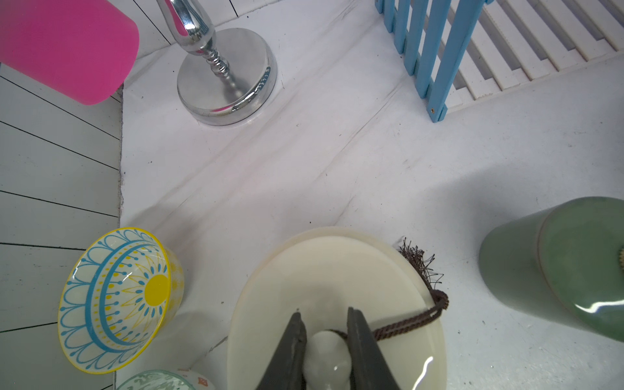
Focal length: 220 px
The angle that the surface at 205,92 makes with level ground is 2°.
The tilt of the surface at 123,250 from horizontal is 64°.
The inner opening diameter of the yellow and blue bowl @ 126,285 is 4.5 inches.
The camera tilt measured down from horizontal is 70°.
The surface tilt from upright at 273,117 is 90°.
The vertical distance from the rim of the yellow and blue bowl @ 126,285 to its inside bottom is 1.9 inches.
